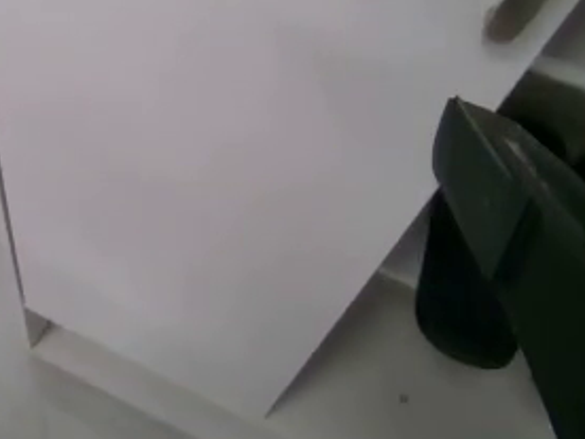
How far away does the spot at <85, 223> sit from the point where this was shot (mm)? Roughly 457 millimeters
Is the spot at <378, 60> nearer to the camera than the spot at <11, 121>, or the other way round? The spot at <378, 60>
Could you estimate how far the spot at <357, 202> is from the camera (mm)? Roughly 348 millimeters
